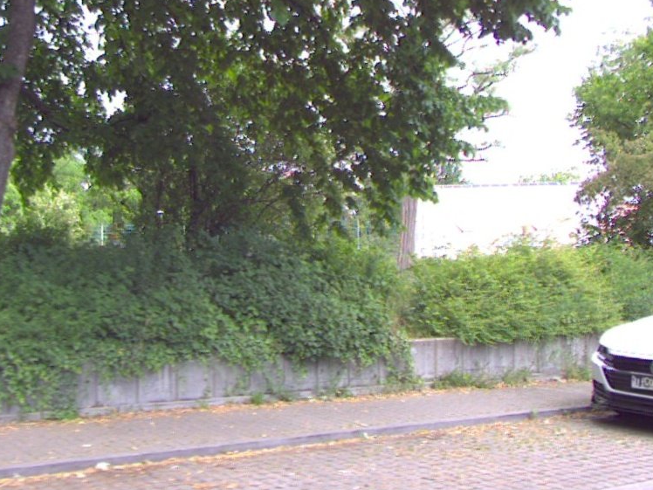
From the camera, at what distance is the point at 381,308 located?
9.44 meters

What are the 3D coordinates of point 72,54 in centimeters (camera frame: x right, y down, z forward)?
(-358, -262, 1182)

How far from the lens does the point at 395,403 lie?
8.25m

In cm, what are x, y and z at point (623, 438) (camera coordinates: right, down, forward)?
(229, 148, 743)

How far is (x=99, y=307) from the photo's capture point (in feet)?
24.7

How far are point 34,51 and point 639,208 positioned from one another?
9.99m

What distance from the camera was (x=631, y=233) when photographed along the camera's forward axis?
613 inches

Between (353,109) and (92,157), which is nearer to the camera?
(353,109)

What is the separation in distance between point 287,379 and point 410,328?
1.87 meters

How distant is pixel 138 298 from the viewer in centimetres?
797

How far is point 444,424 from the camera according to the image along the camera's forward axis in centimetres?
777

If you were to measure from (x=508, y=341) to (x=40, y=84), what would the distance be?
732 centimetres

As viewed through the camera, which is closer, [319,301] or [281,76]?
[319,301]

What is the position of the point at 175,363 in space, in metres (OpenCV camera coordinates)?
(-1.39, 1.05, 7.80)

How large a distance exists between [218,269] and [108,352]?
2.06 m

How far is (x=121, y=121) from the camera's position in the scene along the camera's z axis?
41.5 ft

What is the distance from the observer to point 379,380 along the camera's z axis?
9.24 meters

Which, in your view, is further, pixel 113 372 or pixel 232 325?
pixel 232 325

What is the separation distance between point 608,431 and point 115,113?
26.1ft

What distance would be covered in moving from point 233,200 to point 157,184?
1260 millimetres

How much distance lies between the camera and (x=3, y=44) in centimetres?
909

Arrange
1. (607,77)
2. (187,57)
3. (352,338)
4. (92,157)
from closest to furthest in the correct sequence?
(352,338) → (187,57) → (92,157) → (607,77)

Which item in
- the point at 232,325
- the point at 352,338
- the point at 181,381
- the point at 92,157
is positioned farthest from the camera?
the point at 92,157
